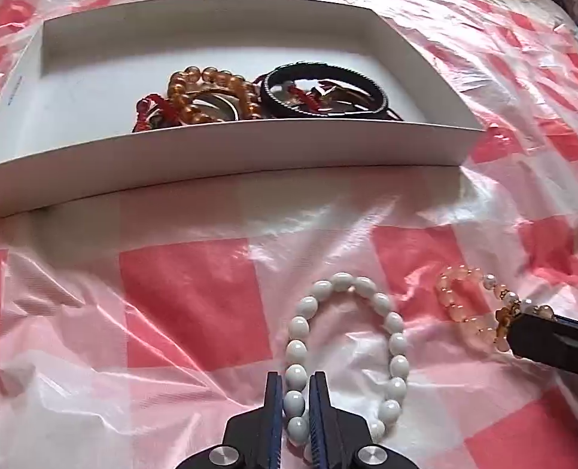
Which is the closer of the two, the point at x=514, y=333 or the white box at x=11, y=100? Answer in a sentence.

Of the point at x=514, y=333 and the white box at x=11, y=100, the camera is closer to the point at x=514, y=333.

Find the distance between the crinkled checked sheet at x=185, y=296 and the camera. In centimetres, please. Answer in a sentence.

The depth at the crinkled checked sheet at x=185, y=296 is 13.8 centimetres.

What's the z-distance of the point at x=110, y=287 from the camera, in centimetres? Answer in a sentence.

The estimated depth of the point at x=110, y=287 from the camera is 13.5 centimetres.

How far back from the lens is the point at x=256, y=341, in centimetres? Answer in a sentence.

Looking through the camera, the point at x=256, y=341 is about 13.1 centimetres away.

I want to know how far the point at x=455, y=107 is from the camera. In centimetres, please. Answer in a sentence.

The distance between the camera and the point at x=455, y=107 comes out to 23.2 centimetres.

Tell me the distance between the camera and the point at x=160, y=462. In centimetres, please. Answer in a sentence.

The point at x=160, y=462 has a depth from the camera of 8.2 centimetres.

